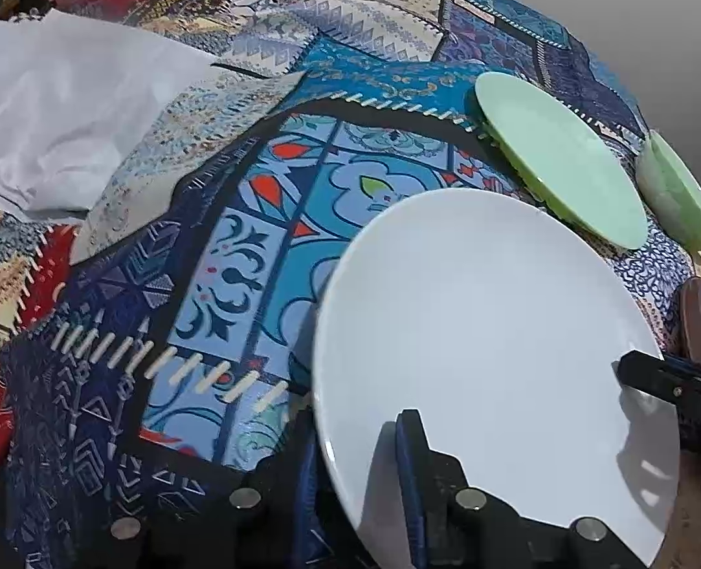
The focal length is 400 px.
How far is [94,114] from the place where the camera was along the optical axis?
1.080 feet

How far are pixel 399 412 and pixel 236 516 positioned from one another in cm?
6.9

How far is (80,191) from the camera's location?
0.308 metres

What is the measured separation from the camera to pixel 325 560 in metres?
0.105

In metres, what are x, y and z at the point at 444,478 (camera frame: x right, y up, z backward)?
(0.022, -0.045, -0.083)

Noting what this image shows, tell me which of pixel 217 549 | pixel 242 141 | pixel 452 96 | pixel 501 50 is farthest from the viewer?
pixel 501 50

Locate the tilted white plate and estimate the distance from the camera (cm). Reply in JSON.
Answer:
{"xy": [490, 346], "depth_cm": 15.5}

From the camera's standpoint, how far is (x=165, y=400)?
0.117m

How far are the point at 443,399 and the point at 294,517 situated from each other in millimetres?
79

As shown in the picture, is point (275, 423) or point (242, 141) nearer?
point (275, 423)

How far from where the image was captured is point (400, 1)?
1.656ft

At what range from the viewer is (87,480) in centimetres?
10.9

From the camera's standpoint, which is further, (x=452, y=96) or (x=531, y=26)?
(x=531, y=26)

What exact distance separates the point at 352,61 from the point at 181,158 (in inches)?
11.03

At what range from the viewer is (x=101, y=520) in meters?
0.103

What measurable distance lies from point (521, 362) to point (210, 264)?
5.26 inches

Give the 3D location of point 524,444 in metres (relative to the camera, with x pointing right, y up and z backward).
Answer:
(0.069, -0.062, -0.138)

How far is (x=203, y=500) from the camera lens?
0.101 m
